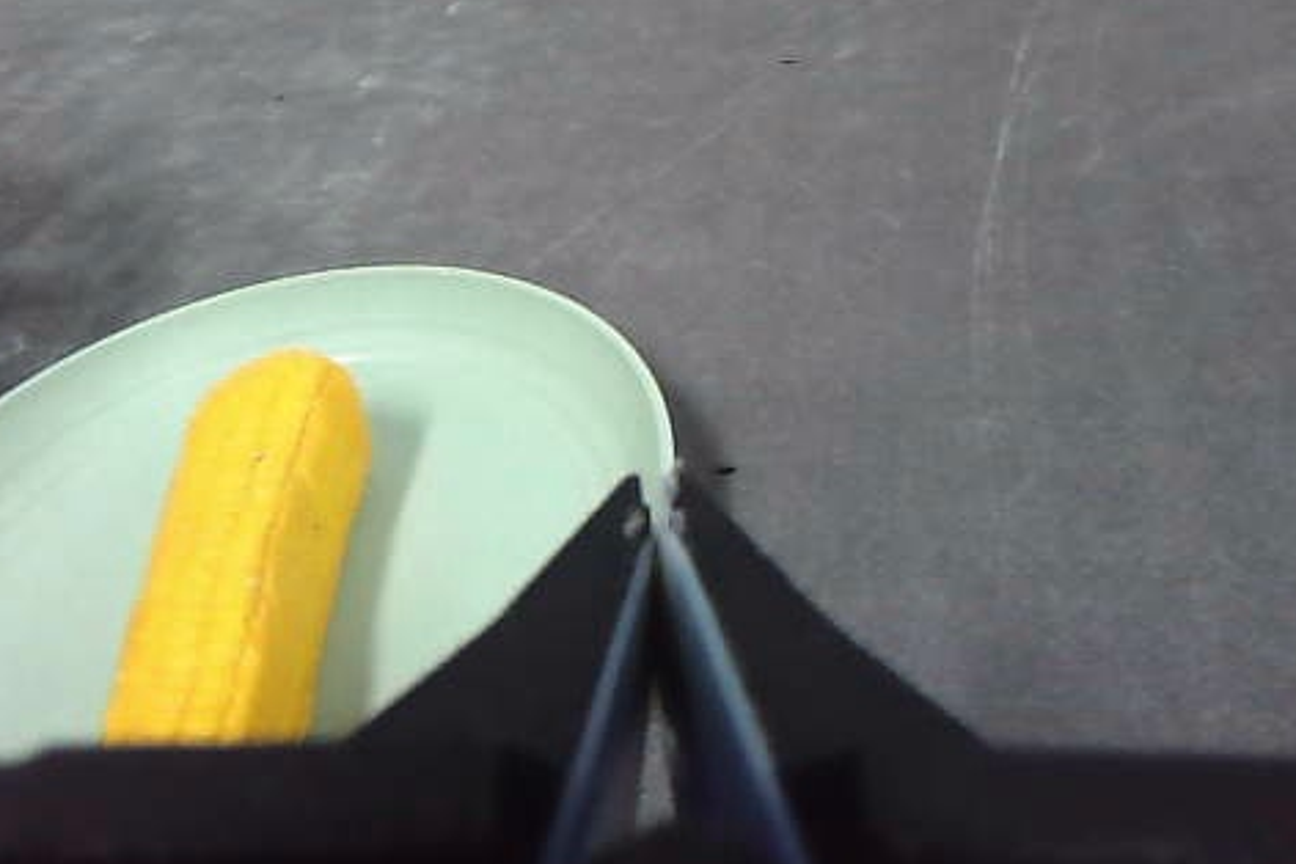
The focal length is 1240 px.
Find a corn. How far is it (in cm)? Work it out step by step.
Position in the image: (254, 548)
Edge pixels: (156, 533), (338, 574)
Span in the image = √((338 - 156)² + (574 - 533)²) = 187 px
Physical span ≈ 4.0 cm
Distance from the camera = focal length · physical span / span in the image = 1240 · 4.0 / 187 = 26.5 cm
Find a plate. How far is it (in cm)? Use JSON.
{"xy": [499, 408], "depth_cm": 33.5}
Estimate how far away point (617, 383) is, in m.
0.32
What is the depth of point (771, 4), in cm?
55.8
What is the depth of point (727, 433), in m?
0.32
